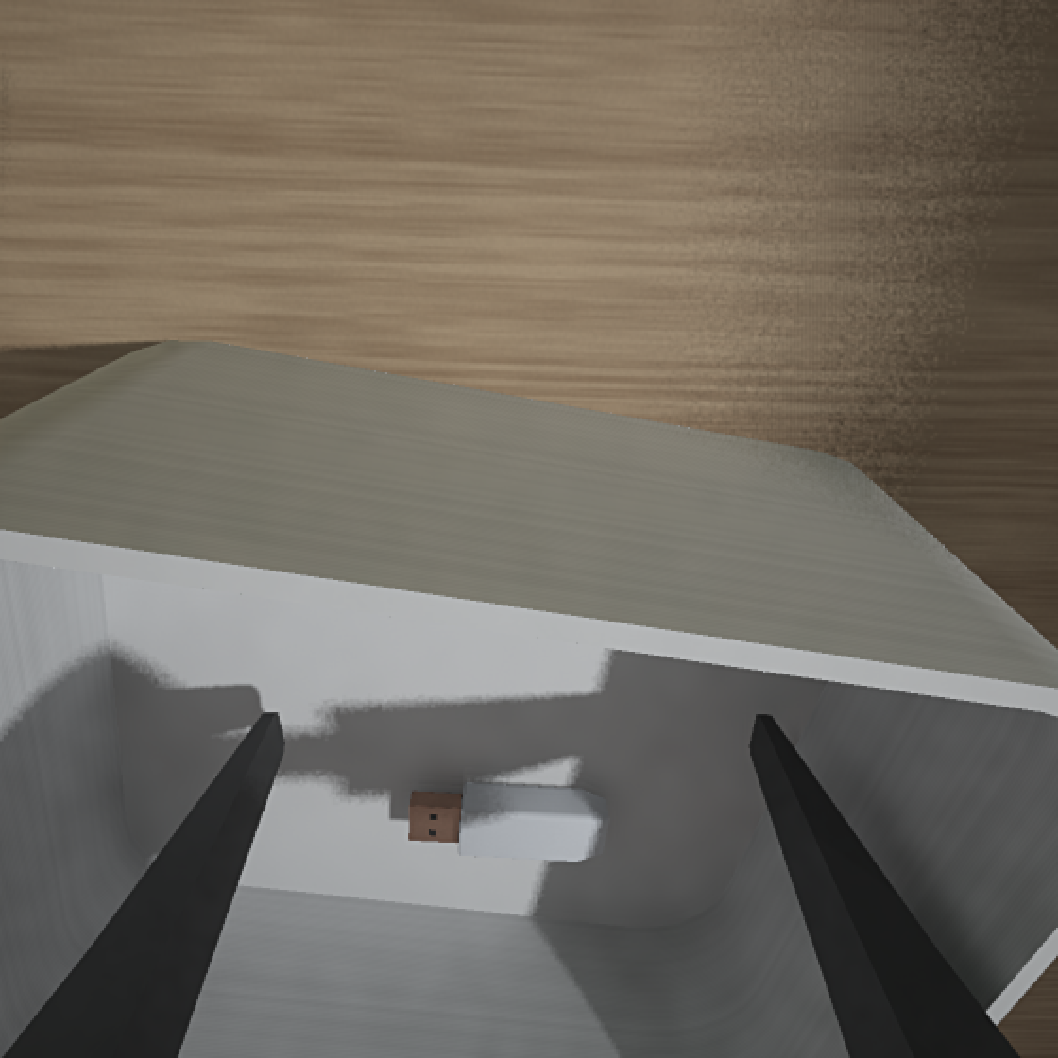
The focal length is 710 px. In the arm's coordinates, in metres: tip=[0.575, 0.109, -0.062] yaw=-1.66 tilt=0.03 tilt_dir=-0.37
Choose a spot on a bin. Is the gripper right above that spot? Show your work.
Bin: pixel (492, 709)
Spot straight below the gripper: (518, 701)
Offset right in the image: about -0.006 m
Offset up in the image: about -0.003 m
Image right, in the arm's axes = (cos(yaw), sin(yaw)) = (cos(-1.66), sin(-1.66)) = (-0.089, -0.996)
Image up, in the arm's axes = (-sin(yaw), cos(yaw)) = (0.996, -0.089)
Move = offset right * image right + offset up * image up = -0.006 * (-0.089, -0.996) + (-0.003) * (0.996, -0.089) = (-0.002, 0.006) m
Goal = tip + move = (0.575, 0.109) + (-0.002, 0.006) = (0.573, 0.115) m
Length of the move = sqrt((-0.002)^2 + 0.006^2) = 0.006 m
Lined up (within 0.02 m)? 0.006 < 0.02, so yes
